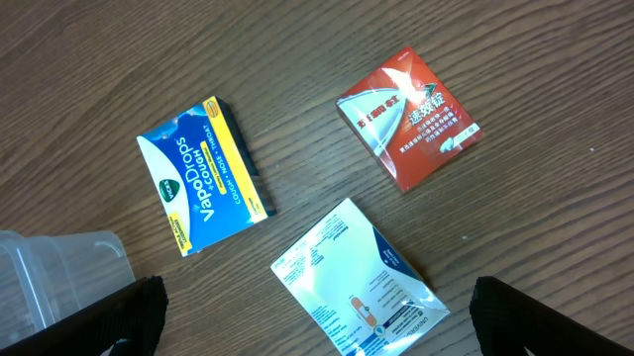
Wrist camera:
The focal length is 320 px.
[request] For a two-finger grasp, how wide is the red box near [410, 122]?
[reply] 0.071 m
[request] Guess how far the container near [62, 271] is from the lens.
[reply] 0.231 m
